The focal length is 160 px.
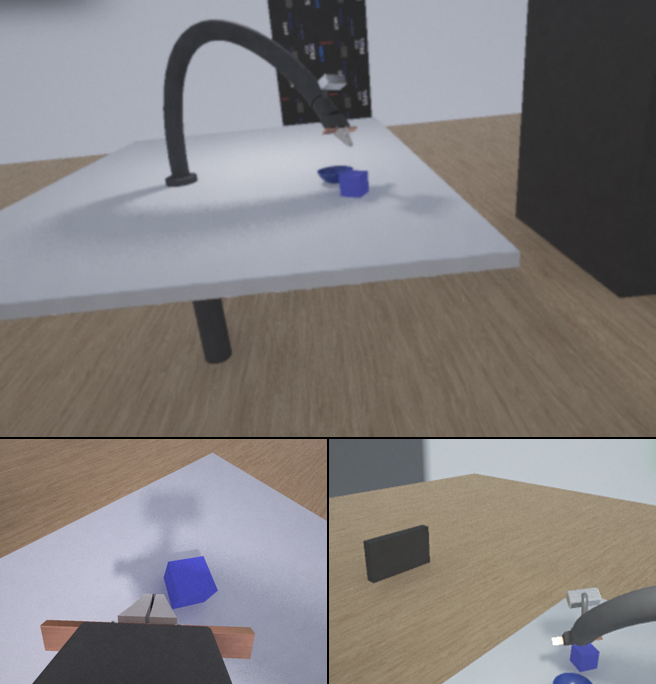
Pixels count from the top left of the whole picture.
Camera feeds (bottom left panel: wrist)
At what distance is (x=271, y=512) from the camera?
1.206ft

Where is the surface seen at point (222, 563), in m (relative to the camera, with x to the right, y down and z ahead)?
(0.103, 0.003, 0.283)

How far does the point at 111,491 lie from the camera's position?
1213mm

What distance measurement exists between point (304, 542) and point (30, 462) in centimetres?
178.0

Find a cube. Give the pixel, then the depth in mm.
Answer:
[189,582], 202 mm

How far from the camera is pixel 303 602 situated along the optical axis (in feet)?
0.865

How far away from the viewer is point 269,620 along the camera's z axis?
0.242 meters

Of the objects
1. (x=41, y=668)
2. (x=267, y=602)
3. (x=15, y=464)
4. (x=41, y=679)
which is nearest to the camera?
(x=41, y=679)

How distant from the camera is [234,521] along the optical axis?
1.111ft

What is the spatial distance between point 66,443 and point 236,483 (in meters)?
1.717

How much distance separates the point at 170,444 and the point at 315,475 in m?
1.535

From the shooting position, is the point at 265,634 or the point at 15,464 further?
the point at 15,464

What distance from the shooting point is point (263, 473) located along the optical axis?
1598 millimetres

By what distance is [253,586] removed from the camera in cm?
26.8

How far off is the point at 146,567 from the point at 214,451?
1.923 m

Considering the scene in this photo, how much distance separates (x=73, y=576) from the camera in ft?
0.788

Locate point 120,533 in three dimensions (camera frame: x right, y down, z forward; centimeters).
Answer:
(-7.6, -4.9, 28.9)

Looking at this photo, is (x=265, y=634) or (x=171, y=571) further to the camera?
(x=265, y=634)
